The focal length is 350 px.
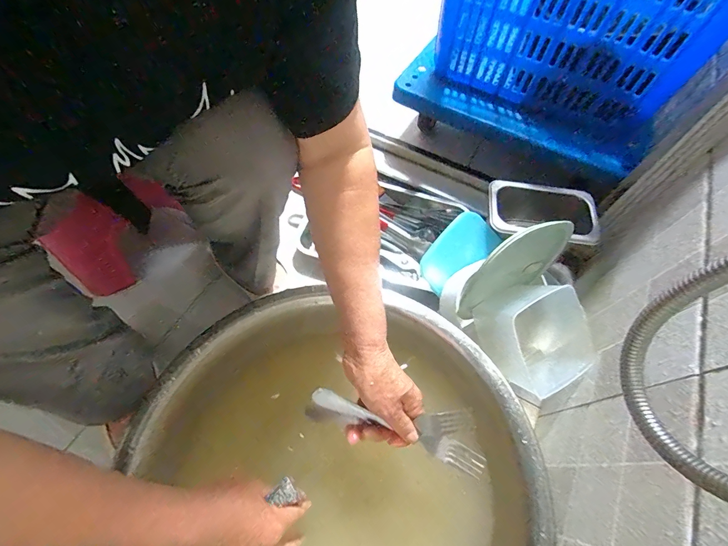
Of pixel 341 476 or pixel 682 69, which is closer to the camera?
pixel 341 476

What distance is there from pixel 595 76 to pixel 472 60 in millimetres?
199

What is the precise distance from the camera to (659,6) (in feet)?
1.498

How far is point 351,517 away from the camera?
1.408ft

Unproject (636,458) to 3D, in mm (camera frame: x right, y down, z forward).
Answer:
(250, 171, 318)

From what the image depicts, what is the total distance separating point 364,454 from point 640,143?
64.1cm

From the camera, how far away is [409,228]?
661 mm

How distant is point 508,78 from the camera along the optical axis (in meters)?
0.609

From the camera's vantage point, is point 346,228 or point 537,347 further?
point 537,347

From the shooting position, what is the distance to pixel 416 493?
1.418 feet

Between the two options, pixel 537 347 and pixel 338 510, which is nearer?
pixel 338 510

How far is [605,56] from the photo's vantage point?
1.729 feet

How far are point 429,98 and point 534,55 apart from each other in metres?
0.184

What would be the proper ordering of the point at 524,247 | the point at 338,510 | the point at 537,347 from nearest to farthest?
the point at 338,510 < the point at 524,247 < the point at 537,347

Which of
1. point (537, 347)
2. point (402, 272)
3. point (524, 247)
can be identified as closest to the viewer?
point (524, 247)

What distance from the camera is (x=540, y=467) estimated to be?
37.8 centimetres

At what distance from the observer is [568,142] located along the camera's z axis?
23.71 inches

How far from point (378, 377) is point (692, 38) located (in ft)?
2.185

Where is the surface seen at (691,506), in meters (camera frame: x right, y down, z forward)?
(0.233, 0.166, 0.247)

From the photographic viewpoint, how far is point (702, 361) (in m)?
0.299

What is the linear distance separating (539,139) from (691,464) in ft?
1.802

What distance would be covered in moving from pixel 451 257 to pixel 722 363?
1.065 feet

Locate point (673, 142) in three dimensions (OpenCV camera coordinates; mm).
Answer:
(474, -200, 530)
